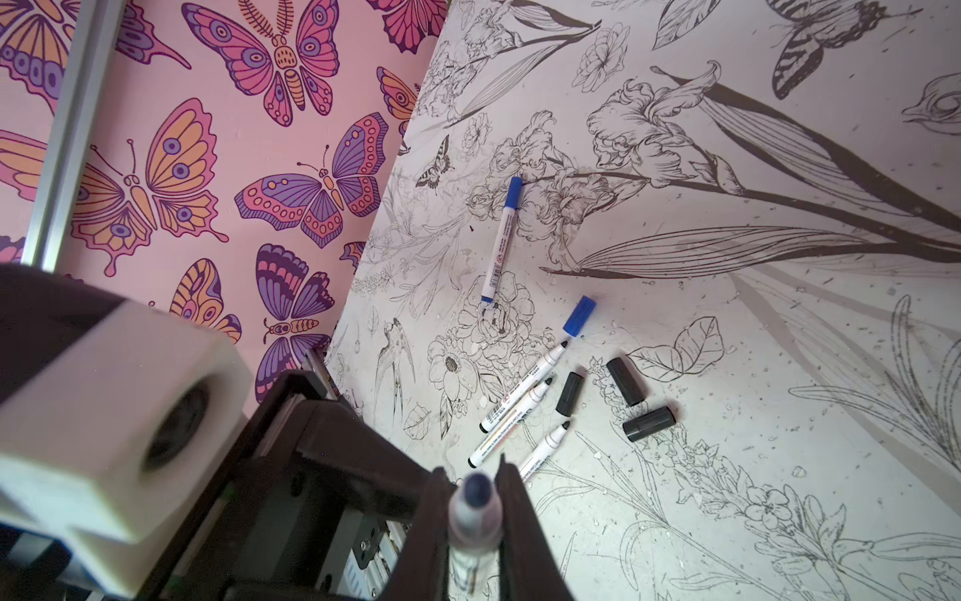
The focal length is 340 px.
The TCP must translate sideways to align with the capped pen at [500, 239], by 0.037m right.
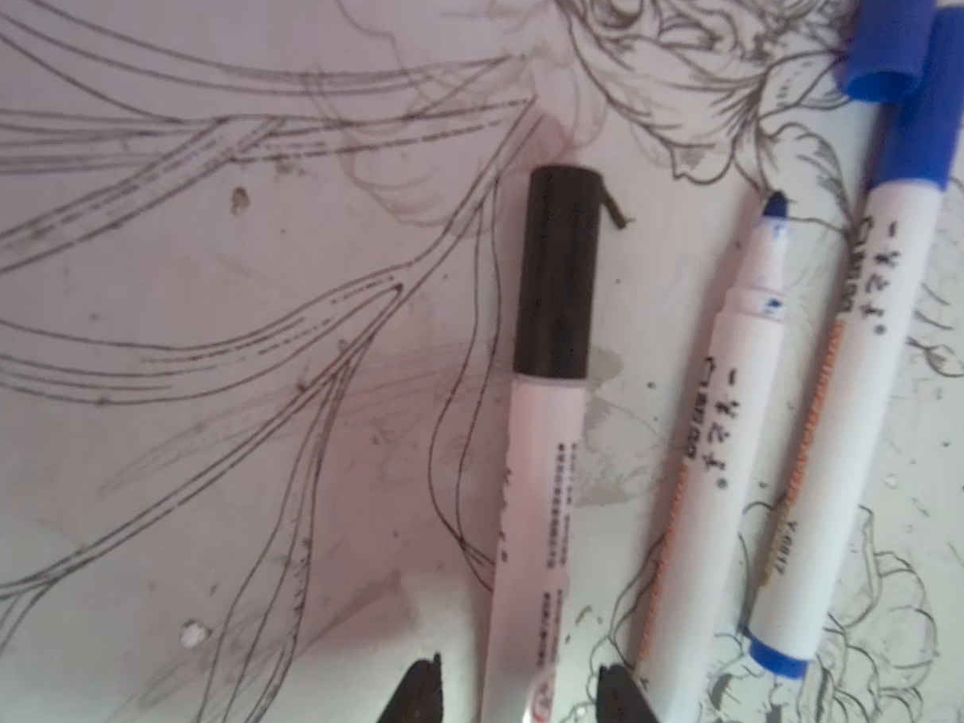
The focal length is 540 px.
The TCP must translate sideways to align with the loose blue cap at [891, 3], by 0.076m right.
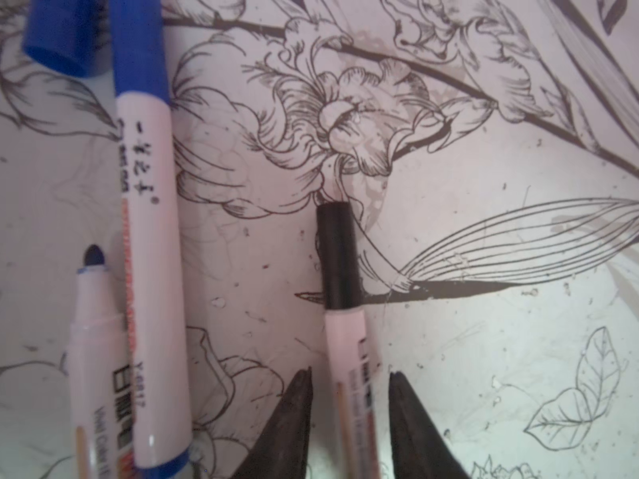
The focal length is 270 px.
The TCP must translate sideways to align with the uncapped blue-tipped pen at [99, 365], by 0.068m left.
